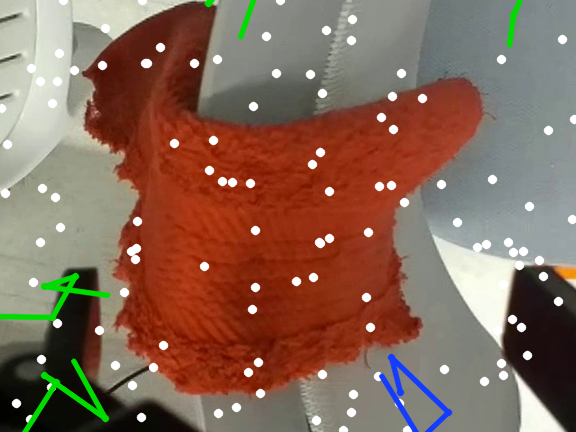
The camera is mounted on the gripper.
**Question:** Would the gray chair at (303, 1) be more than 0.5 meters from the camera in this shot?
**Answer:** No

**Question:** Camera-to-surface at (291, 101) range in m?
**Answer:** Roughly 0.247 meters

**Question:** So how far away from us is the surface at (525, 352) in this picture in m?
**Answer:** Roughly 0.163 meters

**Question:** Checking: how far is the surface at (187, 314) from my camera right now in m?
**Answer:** Roughly 0.249 meters

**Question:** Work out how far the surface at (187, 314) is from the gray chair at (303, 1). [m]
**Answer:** Roughly 0.107 meters

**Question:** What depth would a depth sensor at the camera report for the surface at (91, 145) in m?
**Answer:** Roughly 1.287 meters

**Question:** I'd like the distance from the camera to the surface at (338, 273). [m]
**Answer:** Roughly 0.289 meters

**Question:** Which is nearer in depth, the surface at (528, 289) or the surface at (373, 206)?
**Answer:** The surface at (528, 289)

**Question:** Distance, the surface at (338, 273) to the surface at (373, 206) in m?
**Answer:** Roughly 0.029 meters

